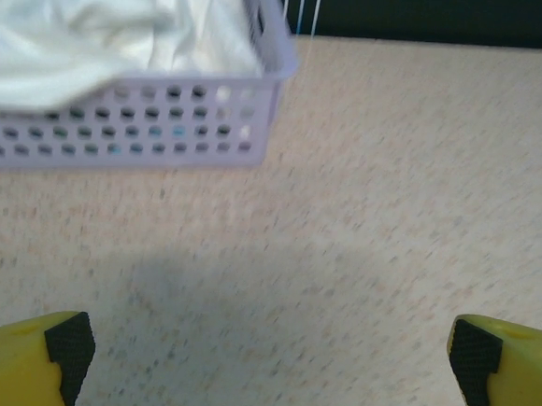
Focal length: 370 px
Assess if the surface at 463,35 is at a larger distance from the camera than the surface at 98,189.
Yes.
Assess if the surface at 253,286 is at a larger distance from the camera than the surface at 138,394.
Yes.
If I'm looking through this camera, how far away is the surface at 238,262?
22.2cm.
